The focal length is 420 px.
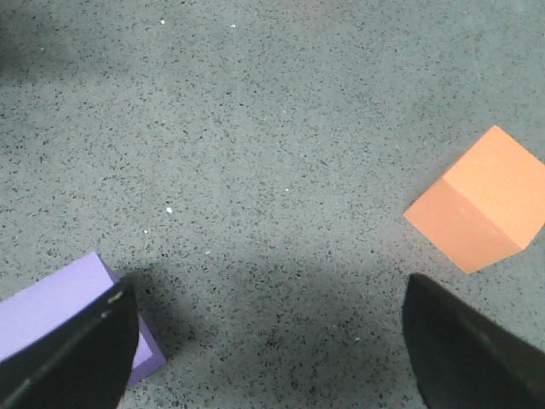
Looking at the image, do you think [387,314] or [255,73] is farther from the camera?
[255,73]

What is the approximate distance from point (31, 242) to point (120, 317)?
204mm

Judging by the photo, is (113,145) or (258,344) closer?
(258,344)

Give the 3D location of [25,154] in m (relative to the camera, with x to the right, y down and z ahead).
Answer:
(-0.167, -0.027, 0.289)

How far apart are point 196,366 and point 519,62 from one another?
0.374m

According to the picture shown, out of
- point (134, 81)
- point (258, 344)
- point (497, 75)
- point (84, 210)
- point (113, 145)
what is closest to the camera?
point (258, 344)

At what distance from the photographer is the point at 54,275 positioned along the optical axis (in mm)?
202

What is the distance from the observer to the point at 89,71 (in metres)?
0.323

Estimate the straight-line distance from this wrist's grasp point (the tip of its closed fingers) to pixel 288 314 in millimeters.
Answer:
157

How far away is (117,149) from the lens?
0.299 metres

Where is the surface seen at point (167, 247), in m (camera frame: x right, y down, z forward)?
(-0.067, 0.035, 0.275)

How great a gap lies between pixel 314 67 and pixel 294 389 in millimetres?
245

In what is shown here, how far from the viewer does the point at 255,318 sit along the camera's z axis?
264mm

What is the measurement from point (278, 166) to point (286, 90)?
0.230 feet

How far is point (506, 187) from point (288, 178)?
139 mm

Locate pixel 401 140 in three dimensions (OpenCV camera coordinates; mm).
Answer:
(104, -43, 333)

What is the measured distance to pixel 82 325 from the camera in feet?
0.289

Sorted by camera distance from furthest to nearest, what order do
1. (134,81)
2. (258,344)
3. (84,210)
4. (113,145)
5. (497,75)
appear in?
(497,75) → (134,81) → (113,145) → (84,210) → (258,344)

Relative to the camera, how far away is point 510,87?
1.215 ft

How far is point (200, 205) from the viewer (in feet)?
0.950

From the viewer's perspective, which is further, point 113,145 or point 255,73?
point 255,73

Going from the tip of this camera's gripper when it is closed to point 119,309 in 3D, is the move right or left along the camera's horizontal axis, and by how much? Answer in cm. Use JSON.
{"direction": "left", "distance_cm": 3.8}

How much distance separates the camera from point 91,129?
303 millimetres

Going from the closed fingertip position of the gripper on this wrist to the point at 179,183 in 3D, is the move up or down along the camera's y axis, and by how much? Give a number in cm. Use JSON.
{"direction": "up", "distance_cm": 4.0}

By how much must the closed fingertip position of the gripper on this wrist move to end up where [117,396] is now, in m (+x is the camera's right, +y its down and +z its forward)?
(-0.038, 0.015, -0.019)

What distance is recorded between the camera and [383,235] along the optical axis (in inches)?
11.71

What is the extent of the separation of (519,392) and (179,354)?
217 millimetres
